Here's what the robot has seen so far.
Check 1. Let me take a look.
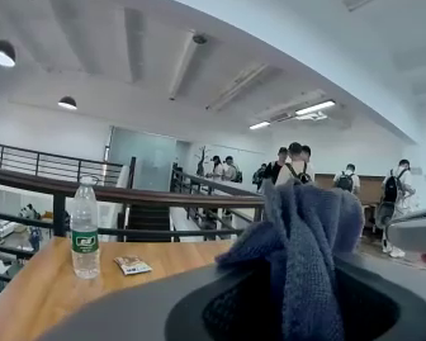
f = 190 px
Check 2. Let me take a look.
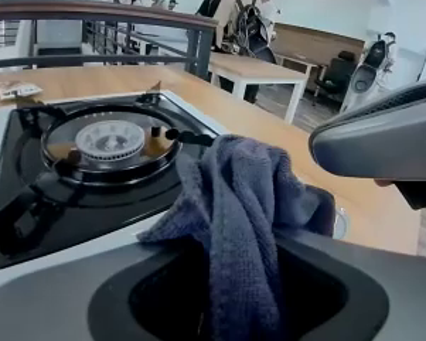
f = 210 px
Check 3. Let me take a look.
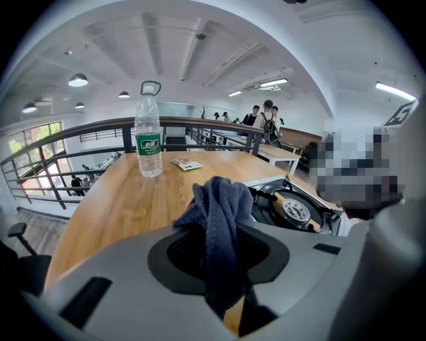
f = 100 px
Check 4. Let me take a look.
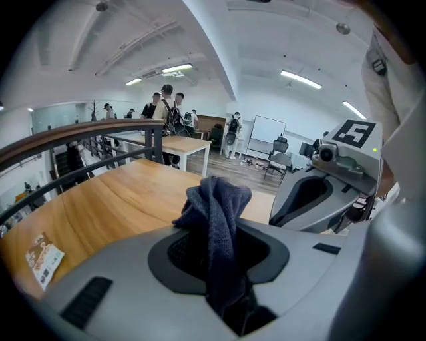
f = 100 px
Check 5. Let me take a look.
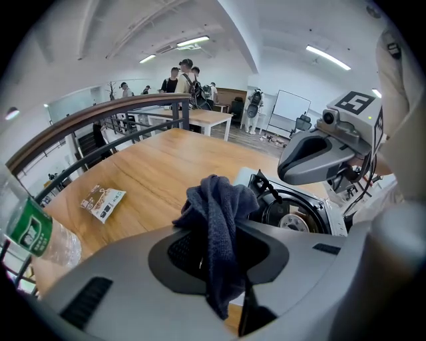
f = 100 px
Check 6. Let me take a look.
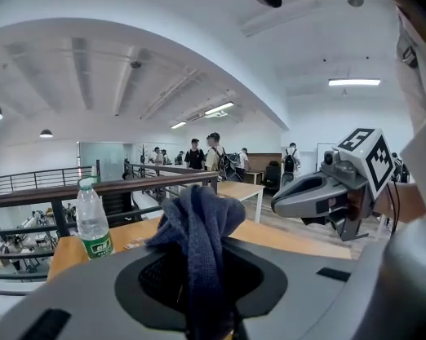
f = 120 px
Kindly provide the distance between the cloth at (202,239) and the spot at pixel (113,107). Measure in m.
5.75m.
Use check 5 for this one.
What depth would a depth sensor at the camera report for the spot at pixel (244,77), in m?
2.80m.
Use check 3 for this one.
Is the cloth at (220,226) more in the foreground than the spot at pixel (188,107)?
Yes.
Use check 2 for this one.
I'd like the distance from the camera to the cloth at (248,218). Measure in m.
0.09m.
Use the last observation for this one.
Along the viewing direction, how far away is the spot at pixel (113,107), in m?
3.60m.
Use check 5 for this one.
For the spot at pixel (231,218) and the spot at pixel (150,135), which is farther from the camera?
The spot at pixel (150,135).
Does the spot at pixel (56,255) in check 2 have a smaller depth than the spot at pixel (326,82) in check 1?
Yes.
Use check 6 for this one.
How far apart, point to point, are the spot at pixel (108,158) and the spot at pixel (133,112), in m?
2.31m.
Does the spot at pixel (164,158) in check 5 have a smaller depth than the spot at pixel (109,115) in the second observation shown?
No.
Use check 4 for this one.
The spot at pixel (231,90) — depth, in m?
2.35m.
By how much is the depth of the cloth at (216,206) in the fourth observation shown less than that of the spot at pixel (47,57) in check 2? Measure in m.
0.56m.
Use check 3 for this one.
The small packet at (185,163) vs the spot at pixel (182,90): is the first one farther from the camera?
No.
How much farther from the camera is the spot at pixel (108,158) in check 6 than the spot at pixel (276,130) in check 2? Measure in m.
3.69m.
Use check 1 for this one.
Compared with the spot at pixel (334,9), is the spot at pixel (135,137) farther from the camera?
Yes.
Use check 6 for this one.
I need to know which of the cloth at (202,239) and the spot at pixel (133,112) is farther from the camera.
The spot at pixel (133,112).
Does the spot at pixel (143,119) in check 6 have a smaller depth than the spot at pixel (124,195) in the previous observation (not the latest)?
No.
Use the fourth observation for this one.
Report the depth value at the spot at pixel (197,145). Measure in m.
1.19m.
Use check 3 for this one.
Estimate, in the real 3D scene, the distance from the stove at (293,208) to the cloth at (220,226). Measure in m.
0.21m.
